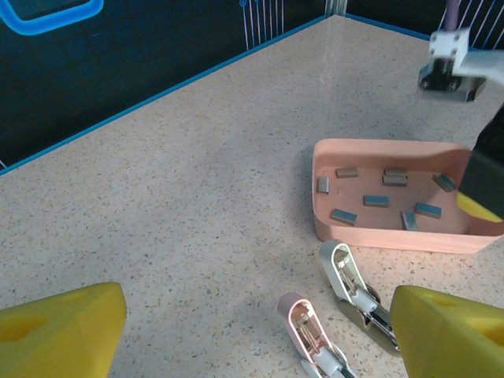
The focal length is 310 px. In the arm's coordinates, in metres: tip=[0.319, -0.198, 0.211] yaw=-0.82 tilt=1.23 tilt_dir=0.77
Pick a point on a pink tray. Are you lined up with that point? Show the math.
Pink tray: at (449, 236)
Where the gripper would land, going straight down: below the picture
Error right in the picture ≈ 0.168 m
Error up in the picture ≈ 0.123 m
Picture right, in the arm's axes = (cos(yaw), sin(yaw)) = (cos(-0.82), sin(-0.82)) = (0.682, -0.731)
Picture up, in the arm's axes = (-sin(yaw), cos(yaw)) = (0.731, 0.682)
Move = error right × picture right + error up × picture up = 0.168 × (0.682, -0.731) + 0.123 × (0.731, 0.682) = (0.204, -0.039) m
New position = tip + move = (0.319, -0.198) + (0.204, -0.039) = (0.523, -0.237) m
Distance to move = √(0.204² + (-0.039)²) = 0.208 m
Lined up (within 0.02 m)? 0.208 ≥ 0.02, so no
